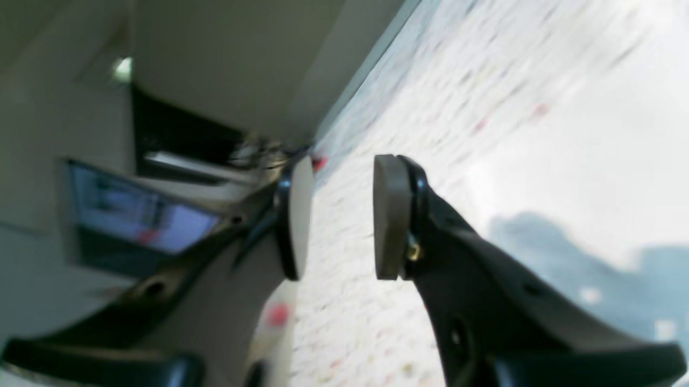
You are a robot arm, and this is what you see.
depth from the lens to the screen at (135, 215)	34.7 inches
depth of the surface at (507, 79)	12.0 inches
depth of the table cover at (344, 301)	17.2 inches
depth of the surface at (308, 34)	24.9 inches
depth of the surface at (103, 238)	38.2 inches
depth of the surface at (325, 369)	16.4 inches
